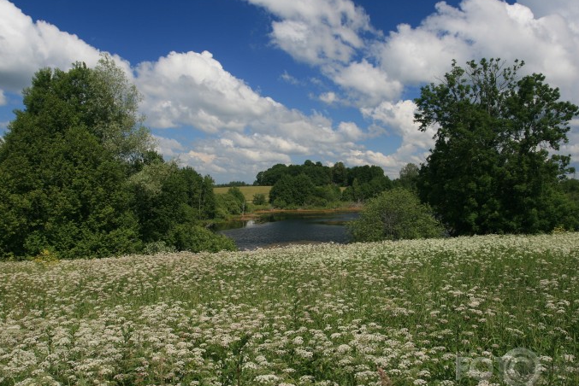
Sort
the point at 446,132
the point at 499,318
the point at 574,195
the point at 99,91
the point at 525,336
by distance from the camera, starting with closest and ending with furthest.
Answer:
the point at 525,336
the point at 499,318
the point at 99,91
the point at 446,132
the point at 574,195

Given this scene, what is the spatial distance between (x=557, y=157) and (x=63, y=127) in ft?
142

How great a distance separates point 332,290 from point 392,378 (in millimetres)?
5410

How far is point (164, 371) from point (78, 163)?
27928mm

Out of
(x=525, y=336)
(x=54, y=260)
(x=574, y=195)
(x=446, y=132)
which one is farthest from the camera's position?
(x=574, y=195)

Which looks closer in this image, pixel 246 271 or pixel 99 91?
pixel 246 271

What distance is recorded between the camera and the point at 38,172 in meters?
28.6

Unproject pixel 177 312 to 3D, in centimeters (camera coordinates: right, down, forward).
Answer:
(-240, 255, 834)

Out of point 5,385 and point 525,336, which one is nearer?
point 5,385

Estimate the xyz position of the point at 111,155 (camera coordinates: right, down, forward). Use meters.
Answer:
(-15.10, -3.15, 33.02)

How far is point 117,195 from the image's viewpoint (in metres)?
30.5

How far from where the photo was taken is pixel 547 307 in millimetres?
7561

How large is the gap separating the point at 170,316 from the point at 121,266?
30.5 ft

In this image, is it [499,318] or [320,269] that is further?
[320,269]

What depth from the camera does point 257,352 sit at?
5.72m

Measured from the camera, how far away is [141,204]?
121ft

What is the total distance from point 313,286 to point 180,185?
3070cm

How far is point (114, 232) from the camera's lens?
29716 mm

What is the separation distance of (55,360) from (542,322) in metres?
8.27

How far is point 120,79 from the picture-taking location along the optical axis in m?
34.7

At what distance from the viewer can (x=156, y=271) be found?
14.7 meters

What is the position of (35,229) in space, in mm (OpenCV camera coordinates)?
(-18946, 2716, 28967)

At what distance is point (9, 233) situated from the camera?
2803 cm
